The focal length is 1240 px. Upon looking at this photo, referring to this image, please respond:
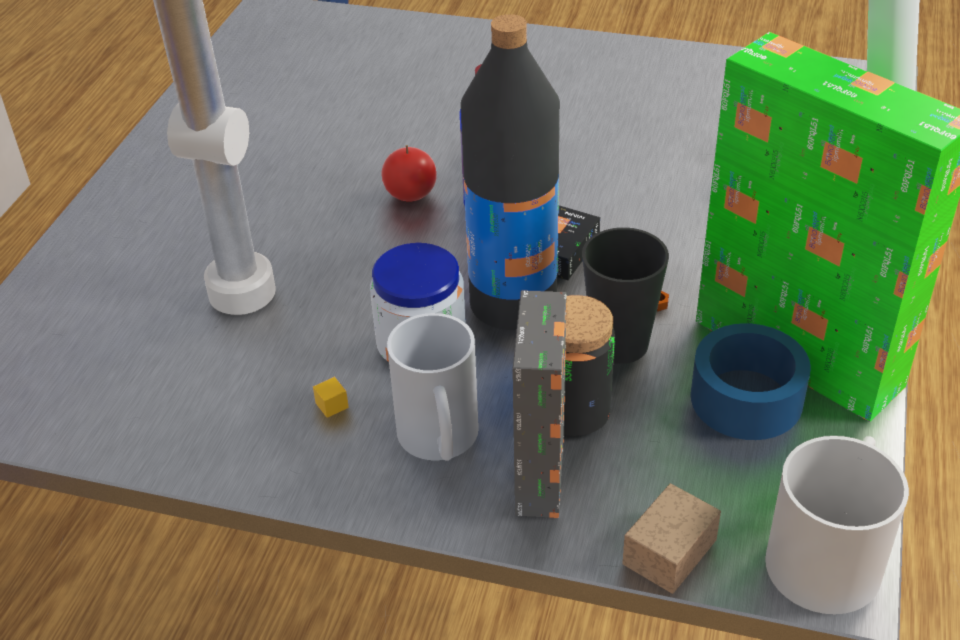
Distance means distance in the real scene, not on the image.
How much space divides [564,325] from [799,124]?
25.5 centimetres

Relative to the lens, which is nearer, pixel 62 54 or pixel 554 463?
pixel 554 463

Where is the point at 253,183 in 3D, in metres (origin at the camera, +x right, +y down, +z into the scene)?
(-0.258, -0.156, 1.419)

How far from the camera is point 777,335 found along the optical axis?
1137mm

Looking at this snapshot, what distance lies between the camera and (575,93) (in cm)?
154.0

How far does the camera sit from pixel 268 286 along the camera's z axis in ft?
4.099

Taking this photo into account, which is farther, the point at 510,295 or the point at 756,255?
the point at 510,295

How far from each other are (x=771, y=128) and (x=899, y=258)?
148 mm

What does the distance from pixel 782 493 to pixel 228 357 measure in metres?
0.551

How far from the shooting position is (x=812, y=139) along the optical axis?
100.4 centimetres

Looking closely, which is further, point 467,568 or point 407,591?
point 407,591

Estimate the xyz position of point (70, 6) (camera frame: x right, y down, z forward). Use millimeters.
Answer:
(-1136, -869, 3451)

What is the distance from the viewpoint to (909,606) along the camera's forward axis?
6.308ft

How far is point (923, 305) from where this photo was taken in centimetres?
106.9

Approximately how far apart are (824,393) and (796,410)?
5.4 cm

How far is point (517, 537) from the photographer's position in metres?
1.035

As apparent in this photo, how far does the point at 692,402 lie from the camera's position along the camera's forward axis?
3.738 ft

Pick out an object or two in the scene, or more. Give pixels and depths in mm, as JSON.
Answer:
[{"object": "box", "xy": [539, 402], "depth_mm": 956}, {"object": "cube", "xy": [330, 397], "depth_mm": 1130}]
